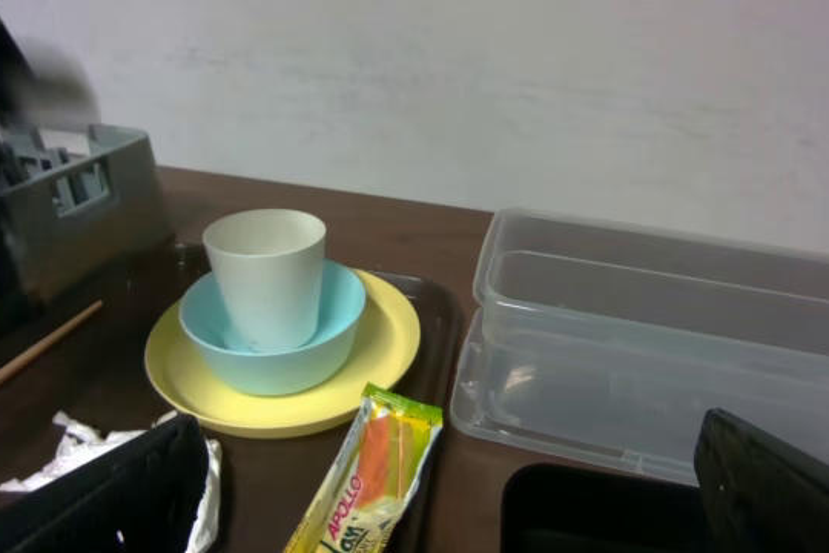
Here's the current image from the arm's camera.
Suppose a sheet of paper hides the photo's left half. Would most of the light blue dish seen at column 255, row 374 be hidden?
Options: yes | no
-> yes
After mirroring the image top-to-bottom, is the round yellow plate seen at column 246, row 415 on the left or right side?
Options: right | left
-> left
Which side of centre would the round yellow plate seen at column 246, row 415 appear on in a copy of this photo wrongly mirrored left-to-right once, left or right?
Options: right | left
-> right
